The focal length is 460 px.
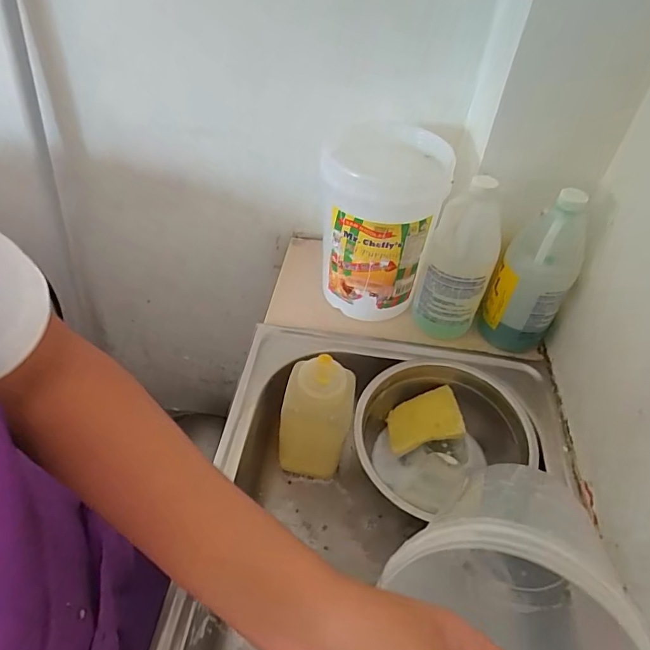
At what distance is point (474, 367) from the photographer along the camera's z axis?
0.616 meters

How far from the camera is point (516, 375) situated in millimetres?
616

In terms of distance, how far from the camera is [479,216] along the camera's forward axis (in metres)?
0.546

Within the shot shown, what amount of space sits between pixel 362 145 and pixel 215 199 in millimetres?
295

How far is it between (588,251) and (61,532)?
577mm

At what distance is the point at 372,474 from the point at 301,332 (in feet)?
0.699

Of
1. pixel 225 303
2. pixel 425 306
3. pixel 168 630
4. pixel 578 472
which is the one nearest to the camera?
pixel 168 630

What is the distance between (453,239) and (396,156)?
0.135 metres

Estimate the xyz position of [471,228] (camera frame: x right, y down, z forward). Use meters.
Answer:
(0.178, -0.117, 0.561)

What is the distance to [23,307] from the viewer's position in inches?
11.04

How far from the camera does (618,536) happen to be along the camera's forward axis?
1.404 feet

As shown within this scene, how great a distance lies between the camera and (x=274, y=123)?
655 millimetres

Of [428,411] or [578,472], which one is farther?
[428,411]

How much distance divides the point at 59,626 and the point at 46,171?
74.1 cm

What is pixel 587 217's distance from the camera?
509 millimetres

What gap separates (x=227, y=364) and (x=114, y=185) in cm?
47.7

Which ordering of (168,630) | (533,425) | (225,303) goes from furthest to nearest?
(225,303), (533,425), (168,630)

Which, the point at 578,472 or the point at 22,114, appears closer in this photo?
the point at 578,472

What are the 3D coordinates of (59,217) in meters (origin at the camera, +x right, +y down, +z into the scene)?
(-0.491, -0.199, 0.859)

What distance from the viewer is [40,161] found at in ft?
2.586

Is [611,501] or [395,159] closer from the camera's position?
[611,501]

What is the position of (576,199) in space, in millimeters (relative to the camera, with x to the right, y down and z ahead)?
(275, -138, 507)

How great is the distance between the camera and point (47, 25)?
0.646 meters
